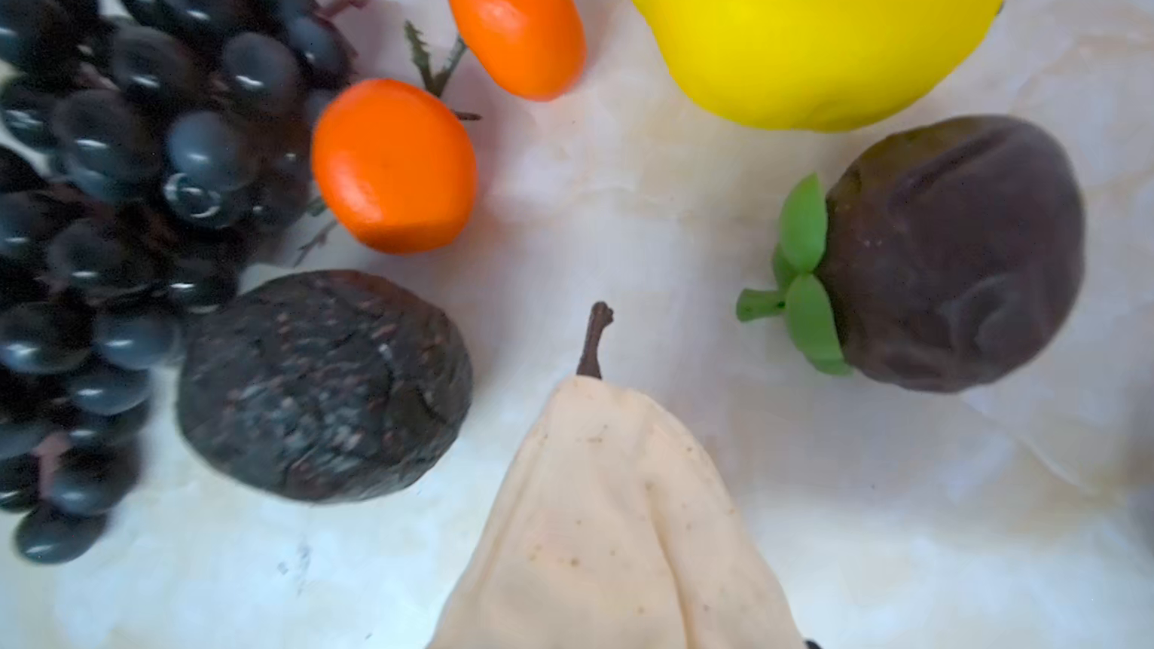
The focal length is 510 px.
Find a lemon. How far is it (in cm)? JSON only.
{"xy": [813, 23], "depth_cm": 11.1}
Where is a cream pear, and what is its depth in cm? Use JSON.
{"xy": [609, 540], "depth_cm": 7.4}
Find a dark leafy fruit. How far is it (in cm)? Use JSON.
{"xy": [954, 252], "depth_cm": 10.0}
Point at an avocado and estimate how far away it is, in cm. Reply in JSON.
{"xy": [325, 384], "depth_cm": 10.9}
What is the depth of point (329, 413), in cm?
11.0
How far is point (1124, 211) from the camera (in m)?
0.150
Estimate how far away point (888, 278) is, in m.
0.106
